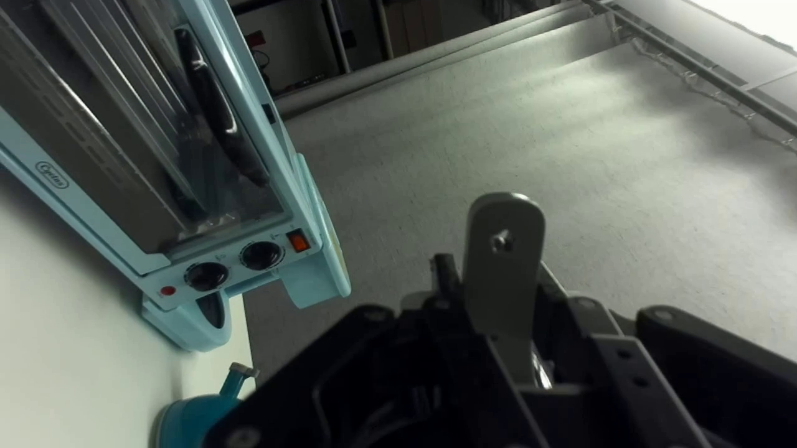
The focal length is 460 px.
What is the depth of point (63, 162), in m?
0.336
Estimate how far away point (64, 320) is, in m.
0.357
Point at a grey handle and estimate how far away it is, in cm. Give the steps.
Pixel: (503, 267)
Edges: (461, 283), (536, 288)
Size in pixels = sqrt((536 - 461)^2 + (288 - 283)^2) = 75 px
Physical size: about 2.3 cm
Distance from the camera = focal length * physical size / size in pixels = 460 * 2.3 / 75 = 14.1 cm
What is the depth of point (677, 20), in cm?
153.8
